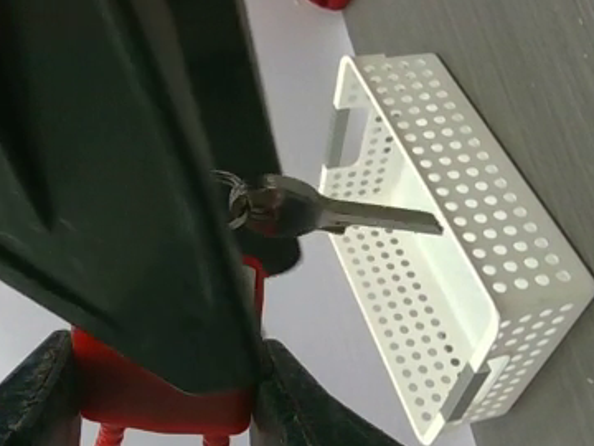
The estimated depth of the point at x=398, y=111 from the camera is 23.8 in.
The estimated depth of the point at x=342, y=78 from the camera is 26.2 in.
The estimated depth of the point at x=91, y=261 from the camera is 3.7 in.
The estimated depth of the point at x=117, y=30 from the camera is 3.3 in.
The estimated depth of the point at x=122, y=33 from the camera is 3.3 in.
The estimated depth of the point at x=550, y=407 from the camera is 23.5 in.
